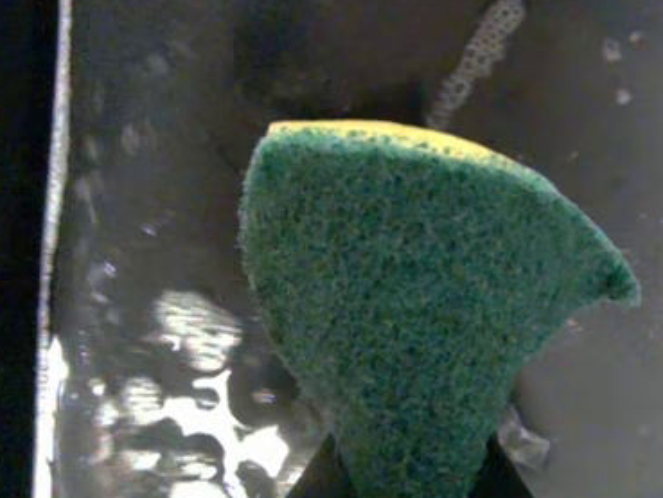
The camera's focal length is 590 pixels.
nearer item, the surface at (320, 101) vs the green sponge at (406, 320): The green sponge at (406, 320)
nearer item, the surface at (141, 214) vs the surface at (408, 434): The surface at (408, 434)
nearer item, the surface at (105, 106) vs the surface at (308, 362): The surface at (308, 362)
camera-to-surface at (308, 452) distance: 13.3 cm
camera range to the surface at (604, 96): 11.5 cm
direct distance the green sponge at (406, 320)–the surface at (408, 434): 1.4 cm
